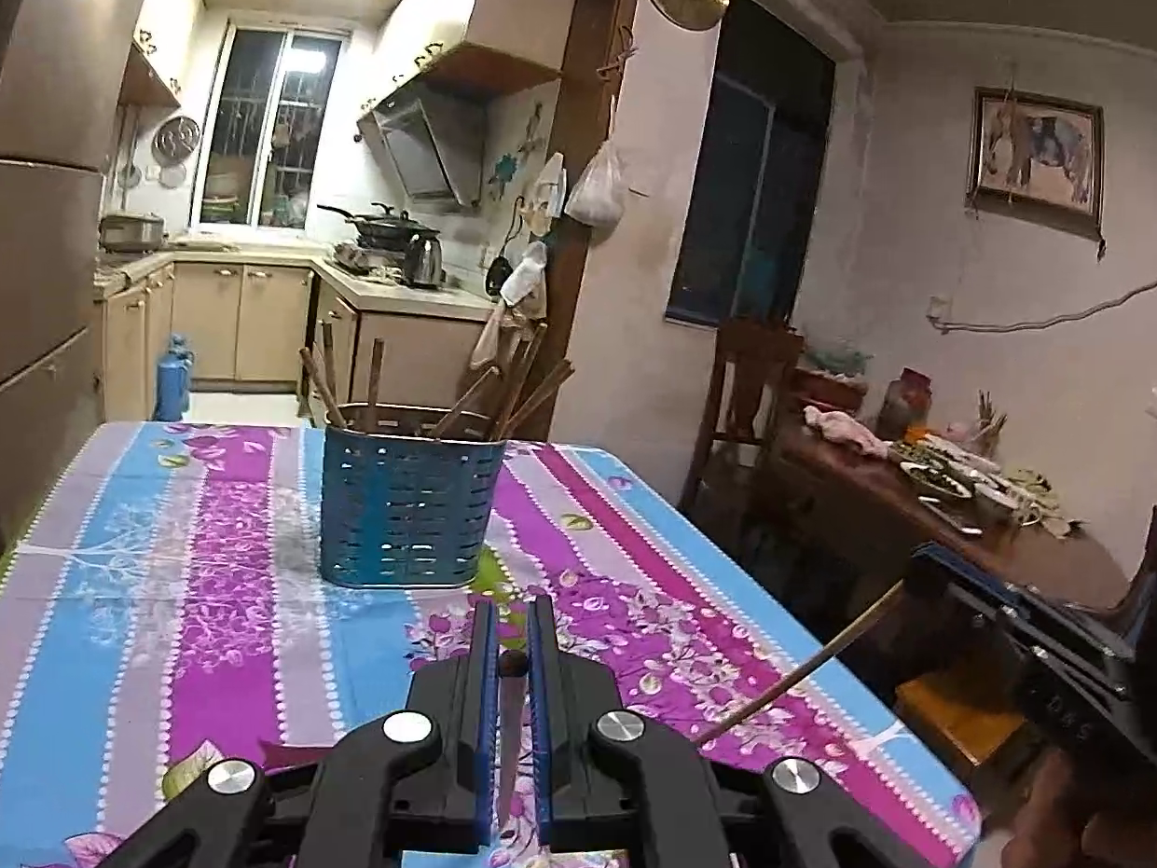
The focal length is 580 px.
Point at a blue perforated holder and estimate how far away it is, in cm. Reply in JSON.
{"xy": [405, 507], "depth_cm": 46.8}
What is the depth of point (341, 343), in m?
1.935
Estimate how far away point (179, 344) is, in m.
2.679
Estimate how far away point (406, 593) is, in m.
0.492
